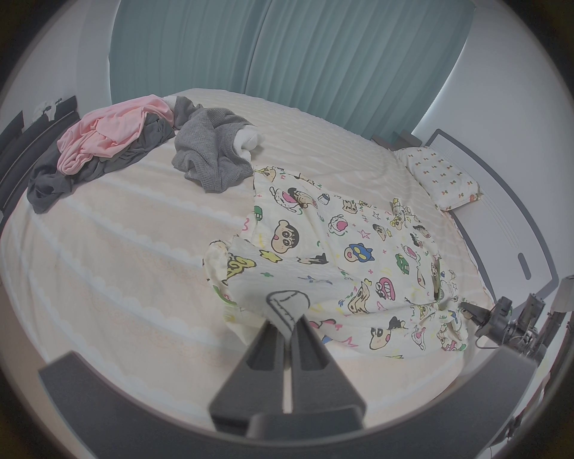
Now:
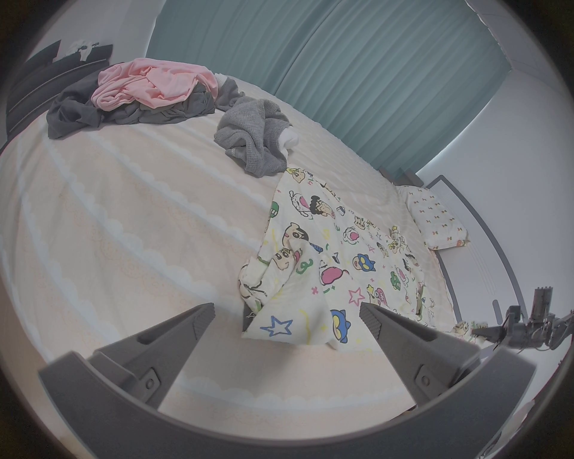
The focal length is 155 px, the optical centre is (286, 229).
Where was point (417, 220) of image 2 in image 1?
[422, 182]
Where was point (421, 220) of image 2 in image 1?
[427, 182]
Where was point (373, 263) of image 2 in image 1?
[370, 250]
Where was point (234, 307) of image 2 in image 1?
[205, 337]
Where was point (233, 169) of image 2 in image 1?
[193, 193]
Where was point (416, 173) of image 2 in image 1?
[412, 133]
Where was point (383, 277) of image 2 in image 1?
[385, 264]
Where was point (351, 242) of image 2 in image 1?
[338, 234]
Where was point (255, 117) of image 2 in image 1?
[200, 132]
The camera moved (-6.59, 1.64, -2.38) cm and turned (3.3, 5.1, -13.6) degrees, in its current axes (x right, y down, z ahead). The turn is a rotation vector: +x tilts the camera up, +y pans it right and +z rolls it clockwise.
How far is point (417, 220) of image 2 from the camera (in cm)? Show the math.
Same point in image 1: (422, 182)
Lens distortion: too large to triangulate
Estimated depth ≈ 89.0 cm
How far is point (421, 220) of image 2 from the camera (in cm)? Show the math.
Same point in image 1: (427, 182)
Lens distortion: too large to triangulate
Estimated depth ≈ 86.4 cm
